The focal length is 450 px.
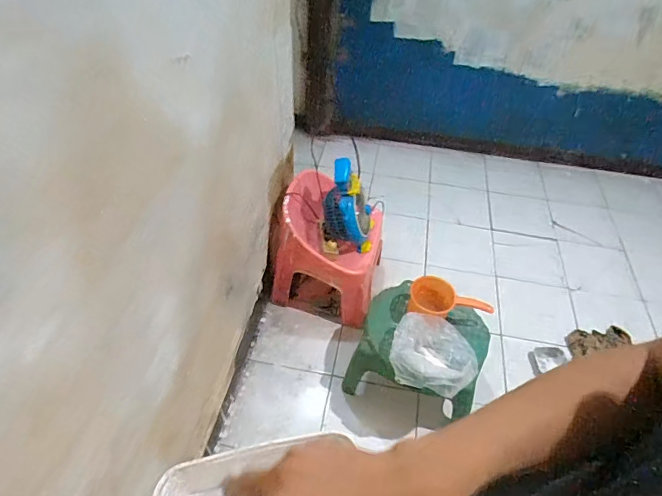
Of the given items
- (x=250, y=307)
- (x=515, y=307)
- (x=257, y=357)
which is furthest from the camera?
(x=515, y=307)

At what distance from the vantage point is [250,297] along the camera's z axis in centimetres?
134.6

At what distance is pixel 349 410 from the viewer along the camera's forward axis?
1423 mm

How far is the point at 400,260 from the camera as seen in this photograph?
1.821 m

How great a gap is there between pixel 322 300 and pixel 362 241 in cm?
24.5

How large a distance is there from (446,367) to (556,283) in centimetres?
85.5

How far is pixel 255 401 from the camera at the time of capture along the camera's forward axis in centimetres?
140.4

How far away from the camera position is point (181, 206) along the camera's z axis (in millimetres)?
1128

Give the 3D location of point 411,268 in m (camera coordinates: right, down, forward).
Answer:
(0.321, 0.083, 1.818)

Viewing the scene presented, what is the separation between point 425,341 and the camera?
1275 millimetres

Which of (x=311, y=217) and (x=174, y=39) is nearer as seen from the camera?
(x=174, y=39)

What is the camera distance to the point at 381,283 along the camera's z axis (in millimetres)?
1877

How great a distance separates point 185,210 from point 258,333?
1.926 ft

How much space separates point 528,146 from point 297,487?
8.761 feet

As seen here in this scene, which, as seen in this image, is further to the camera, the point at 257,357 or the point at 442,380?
the point at 257,357

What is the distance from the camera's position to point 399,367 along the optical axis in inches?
46.32

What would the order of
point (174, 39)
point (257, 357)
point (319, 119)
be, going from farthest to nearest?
point (319, 119) → point (257, 357) → point (174, 39)

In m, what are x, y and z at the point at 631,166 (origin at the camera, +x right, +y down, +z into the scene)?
(1.604, -0.434, 2.414)

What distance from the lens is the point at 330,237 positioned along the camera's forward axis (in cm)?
145.2

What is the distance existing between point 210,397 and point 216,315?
0.689 ft

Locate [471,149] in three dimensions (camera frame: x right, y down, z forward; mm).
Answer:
(747, -523, 2402)

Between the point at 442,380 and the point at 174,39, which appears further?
the point at 442,380

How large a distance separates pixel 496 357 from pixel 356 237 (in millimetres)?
623
